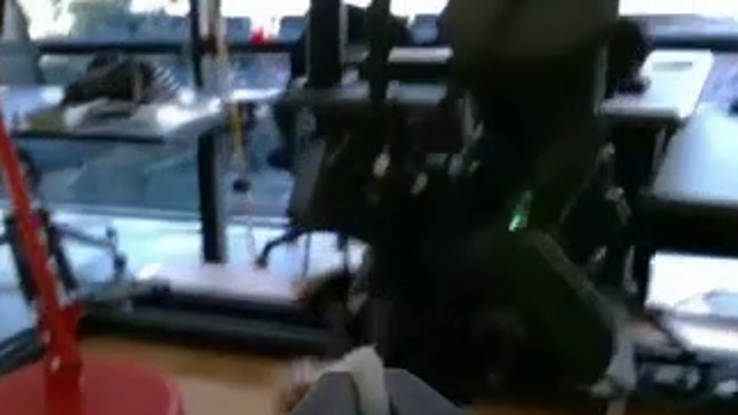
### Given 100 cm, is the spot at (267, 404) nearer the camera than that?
yes

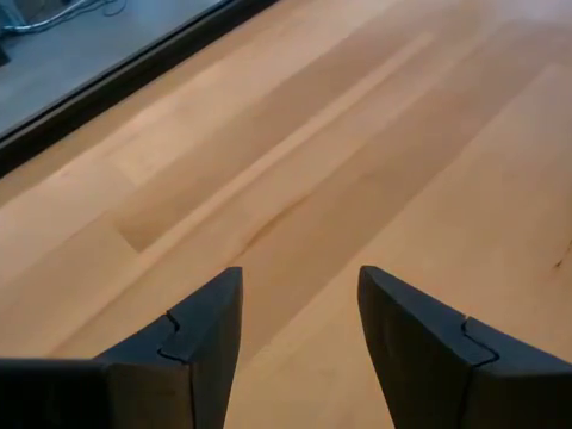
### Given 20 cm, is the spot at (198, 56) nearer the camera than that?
no

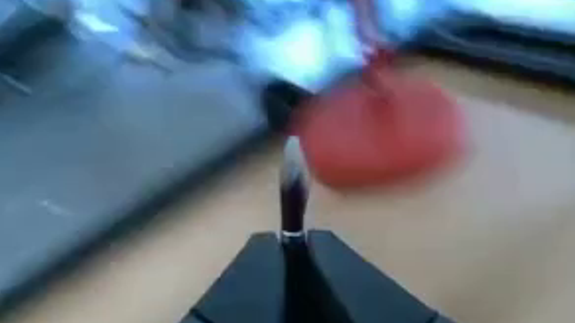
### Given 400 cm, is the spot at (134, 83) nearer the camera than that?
yes

